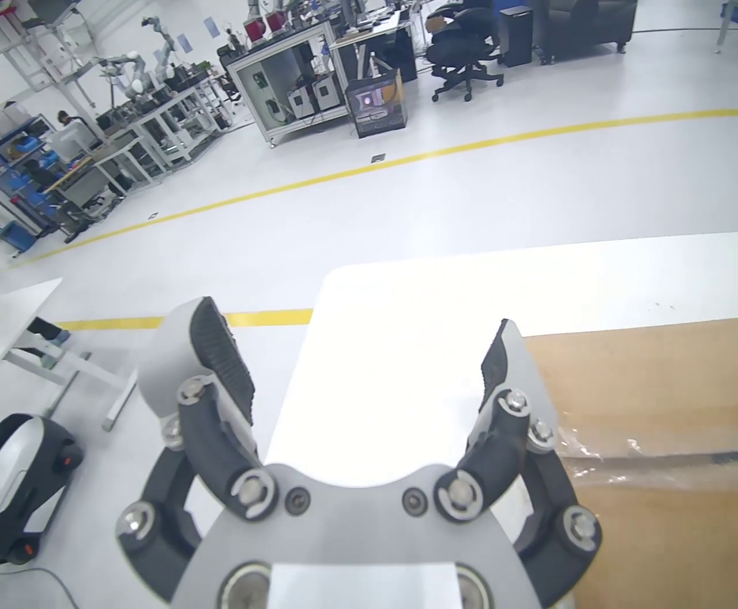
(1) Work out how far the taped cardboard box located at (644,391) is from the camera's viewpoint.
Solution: around 22 centimeters
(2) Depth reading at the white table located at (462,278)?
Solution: around 55 centimeters
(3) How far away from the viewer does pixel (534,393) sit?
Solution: around 9 centimeters
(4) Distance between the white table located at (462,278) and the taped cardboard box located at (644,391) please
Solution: around 36 centimeters
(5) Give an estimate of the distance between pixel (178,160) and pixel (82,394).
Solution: around 383 centimeters
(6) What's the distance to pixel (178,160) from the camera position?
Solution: around 404 centimeters
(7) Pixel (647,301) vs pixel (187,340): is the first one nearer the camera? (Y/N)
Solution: N
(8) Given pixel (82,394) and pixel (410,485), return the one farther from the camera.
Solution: pixel (82,394)
